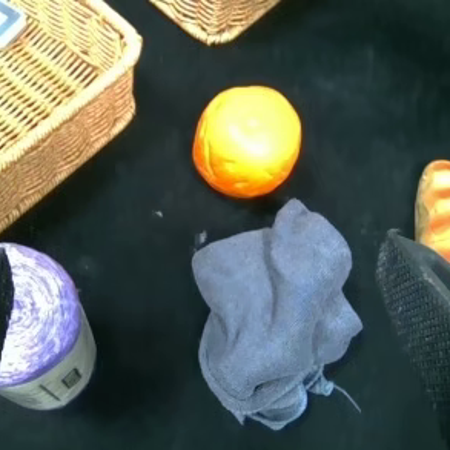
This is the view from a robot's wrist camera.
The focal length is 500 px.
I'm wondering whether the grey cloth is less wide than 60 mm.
nope
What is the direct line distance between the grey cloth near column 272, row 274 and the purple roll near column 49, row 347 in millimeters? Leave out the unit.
142
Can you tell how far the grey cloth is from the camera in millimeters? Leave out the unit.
288
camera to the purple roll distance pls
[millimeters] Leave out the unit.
207
